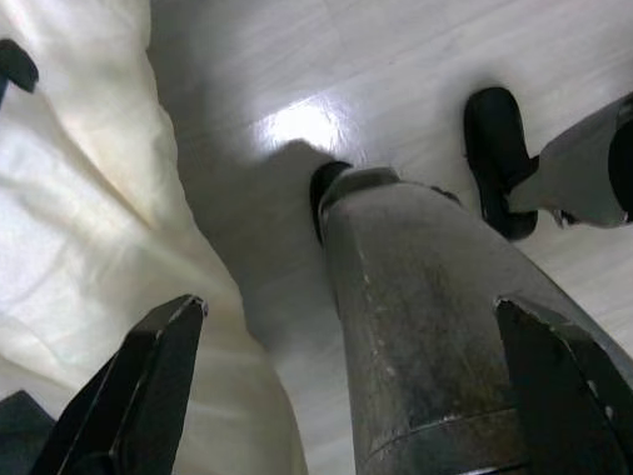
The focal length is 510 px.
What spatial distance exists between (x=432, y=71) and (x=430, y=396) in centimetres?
57.3

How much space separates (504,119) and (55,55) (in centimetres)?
51.0

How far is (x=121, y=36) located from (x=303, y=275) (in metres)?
0.499

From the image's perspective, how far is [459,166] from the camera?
0.665 metres

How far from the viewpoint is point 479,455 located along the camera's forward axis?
0.112 meters

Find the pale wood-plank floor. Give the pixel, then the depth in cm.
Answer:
[434,43], 62.6 cm

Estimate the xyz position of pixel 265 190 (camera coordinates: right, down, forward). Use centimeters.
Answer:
(-6.5, -6.0, 64.8)

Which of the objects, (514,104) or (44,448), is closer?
(44,448)

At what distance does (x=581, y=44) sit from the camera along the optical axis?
0.644 m

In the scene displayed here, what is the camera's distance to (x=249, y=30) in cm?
60.3

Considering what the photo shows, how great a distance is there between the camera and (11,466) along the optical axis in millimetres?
191

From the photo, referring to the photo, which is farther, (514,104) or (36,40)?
(514,104)

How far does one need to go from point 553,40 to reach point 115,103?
61.2 centimetres

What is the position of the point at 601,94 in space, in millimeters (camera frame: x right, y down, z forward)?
(371, -187, 661)

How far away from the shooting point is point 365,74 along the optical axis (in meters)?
0.626

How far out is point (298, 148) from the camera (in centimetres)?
63.9

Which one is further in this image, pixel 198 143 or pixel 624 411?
pixel 198 143

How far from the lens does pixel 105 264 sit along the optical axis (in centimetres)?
20.2
